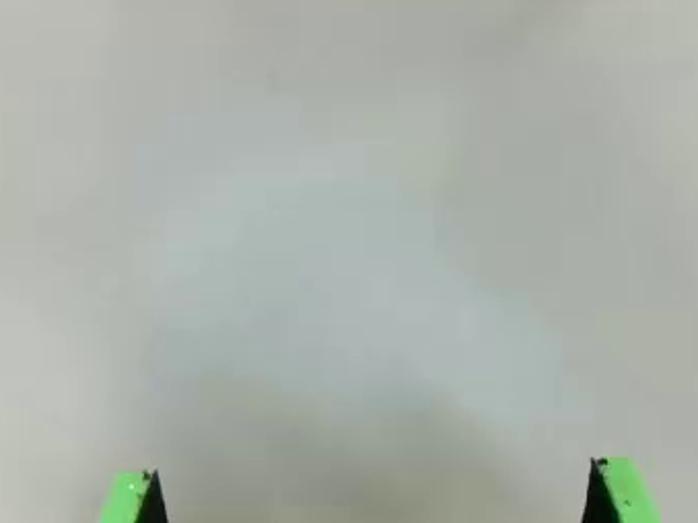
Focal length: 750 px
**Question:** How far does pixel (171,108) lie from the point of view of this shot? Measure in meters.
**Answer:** 0.254 meters, roughly.

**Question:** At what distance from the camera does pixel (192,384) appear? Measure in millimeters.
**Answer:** It's about 243 millimeters away.

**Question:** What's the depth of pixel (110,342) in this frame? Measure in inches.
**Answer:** 9.5 inches from the camera.

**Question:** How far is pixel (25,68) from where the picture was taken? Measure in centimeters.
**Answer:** Its depth is about 24.8 centimeters.

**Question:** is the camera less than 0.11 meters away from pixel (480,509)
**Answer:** No.

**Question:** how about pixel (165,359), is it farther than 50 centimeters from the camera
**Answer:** No.

